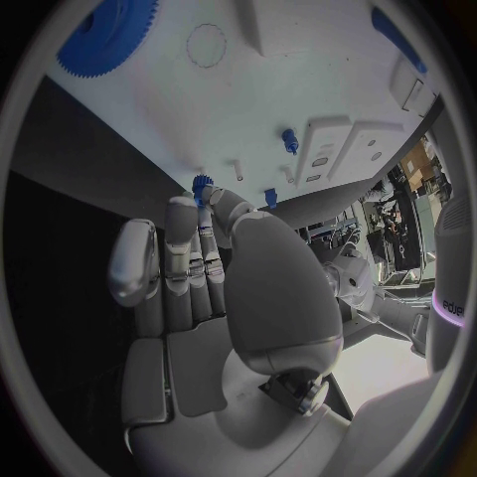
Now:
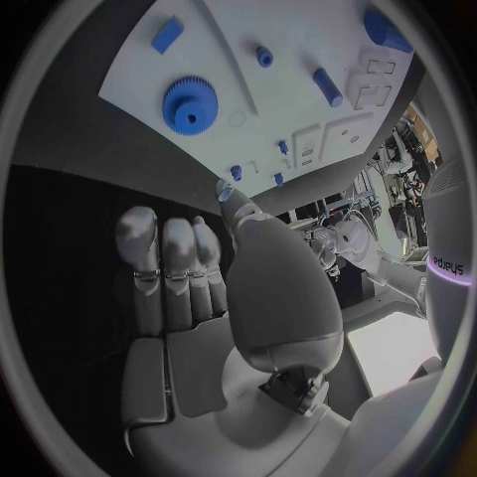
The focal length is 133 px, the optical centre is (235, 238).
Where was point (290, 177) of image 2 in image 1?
[287, 196]
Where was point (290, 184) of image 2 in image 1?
[284, 205]
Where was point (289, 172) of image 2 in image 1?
[287, 188]
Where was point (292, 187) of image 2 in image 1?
[285, 209]
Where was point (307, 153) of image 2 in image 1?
[319, 163]
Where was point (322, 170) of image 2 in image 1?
[323, 192]
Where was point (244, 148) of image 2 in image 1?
[222, 128]
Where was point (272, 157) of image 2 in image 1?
[268, 159]
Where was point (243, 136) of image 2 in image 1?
[221, 98]
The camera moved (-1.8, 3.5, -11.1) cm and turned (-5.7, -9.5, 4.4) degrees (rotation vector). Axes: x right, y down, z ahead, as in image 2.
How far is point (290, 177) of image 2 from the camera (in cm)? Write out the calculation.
Same point in image 1: (287, 196)
Lens distortion: too large to triangulate
Depth ≈ 33.3 cm
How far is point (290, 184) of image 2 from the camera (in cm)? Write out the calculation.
Same point in image 1: (284, 205)
Lens distortion: too large to triangulate
Depth ≈ 38.6 cm
